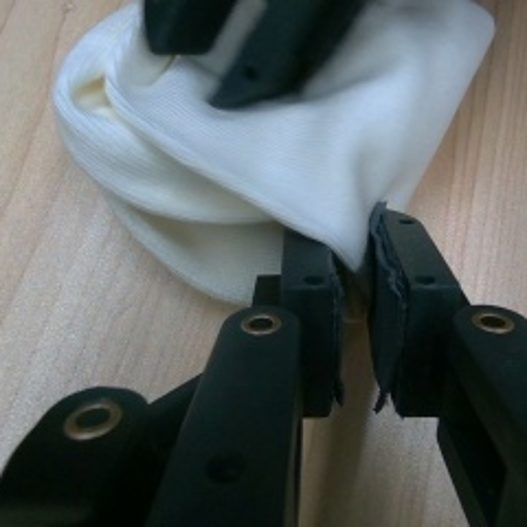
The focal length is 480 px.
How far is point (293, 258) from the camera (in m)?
0.078
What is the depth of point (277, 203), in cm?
8.0
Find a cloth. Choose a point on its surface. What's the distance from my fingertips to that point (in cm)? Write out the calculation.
Where the fingertips would meet: pixel (361, 272), depth ≈ 11.2 cm
Cloth: pixel (209, 174), depth ≈ 8.0 cm
Forward = object depth − fingertip depth = 8.0 − 11.2 = -3.2 cm
Right of the fingertips ≈ -2.8 cm
Down from the fingertips ≈ -1.7 cm
Total distance = √(forward² + right² + down²) = √((-3.2)² + (-2.8)² + (-1.7)²) = 4.6 cm
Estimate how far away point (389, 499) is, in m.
0.097
